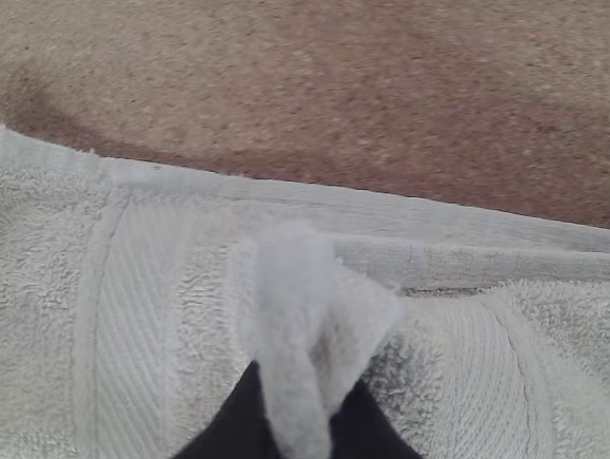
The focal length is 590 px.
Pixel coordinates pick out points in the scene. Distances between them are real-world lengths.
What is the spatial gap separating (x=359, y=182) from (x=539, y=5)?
0.080 metres

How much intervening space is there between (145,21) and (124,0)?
0.035 ft

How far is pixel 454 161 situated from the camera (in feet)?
0.516

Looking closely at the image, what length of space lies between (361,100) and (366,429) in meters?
0.109

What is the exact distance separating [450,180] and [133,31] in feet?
0.330

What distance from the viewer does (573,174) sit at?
15.7 cm

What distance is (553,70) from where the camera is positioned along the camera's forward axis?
0.153m

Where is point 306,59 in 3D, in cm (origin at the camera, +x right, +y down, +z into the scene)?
(0.0, -4.7, 15.4)

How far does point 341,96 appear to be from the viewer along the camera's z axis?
0.155 meters

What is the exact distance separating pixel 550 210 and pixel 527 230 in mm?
18

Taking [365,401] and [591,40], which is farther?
[591,40]

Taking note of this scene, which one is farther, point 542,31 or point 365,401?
point 542,31

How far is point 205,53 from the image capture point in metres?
0.154

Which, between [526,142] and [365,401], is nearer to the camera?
[365,401]

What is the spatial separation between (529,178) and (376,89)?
0.051m

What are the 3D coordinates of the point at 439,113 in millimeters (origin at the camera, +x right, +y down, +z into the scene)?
(37, -32, 156)

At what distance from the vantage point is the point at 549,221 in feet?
0.493

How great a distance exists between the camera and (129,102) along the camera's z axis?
155 mm

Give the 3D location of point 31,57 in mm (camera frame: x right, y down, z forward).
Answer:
(-85, -54, 153)

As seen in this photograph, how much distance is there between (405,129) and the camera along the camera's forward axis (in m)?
0.156

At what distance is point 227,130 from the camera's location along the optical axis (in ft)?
0.512
